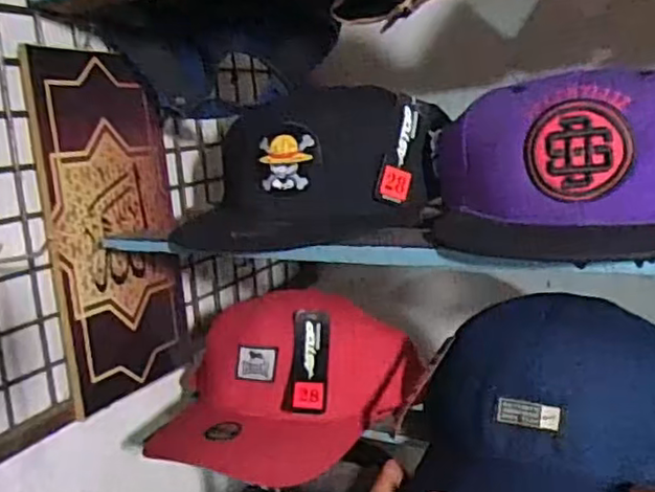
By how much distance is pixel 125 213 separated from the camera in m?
0.611

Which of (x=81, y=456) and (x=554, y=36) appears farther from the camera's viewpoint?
(x=554, y=36)

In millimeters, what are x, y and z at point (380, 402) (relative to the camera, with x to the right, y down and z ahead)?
(43, 126, 556)

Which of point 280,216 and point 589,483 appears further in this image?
point 280,216

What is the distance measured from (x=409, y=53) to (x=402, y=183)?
35.5cm

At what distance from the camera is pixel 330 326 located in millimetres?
559

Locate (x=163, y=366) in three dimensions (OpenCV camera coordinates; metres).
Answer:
(-0.163, 0.120, 0.685)

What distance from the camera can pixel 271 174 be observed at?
53.2 centimetres

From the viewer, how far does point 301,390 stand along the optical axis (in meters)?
0.529

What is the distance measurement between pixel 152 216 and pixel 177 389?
0.606ft

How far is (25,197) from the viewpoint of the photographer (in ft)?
1.755

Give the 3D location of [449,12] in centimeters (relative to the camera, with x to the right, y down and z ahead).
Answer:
(14.0, -26.8, 78.9)

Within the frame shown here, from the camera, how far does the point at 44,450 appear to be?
21.91 inches

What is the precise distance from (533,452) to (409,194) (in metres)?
0.215

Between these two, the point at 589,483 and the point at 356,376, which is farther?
the point at 356,376

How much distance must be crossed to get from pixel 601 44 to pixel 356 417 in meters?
0.457

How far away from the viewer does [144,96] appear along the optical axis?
636 mm

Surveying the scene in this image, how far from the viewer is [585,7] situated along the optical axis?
701 millimetres

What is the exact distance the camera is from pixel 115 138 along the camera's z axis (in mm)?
605

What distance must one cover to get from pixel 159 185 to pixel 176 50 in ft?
0.424

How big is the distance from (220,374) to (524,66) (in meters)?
0.482

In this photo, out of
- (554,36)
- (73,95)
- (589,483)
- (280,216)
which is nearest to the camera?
(589,483)

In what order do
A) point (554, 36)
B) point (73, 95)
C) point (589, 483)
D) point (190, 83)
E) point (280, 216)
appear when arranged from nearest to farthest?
point (589, 483) < point (280, 216) < point (73, 95) < point (190, 83) < point (554, 36)
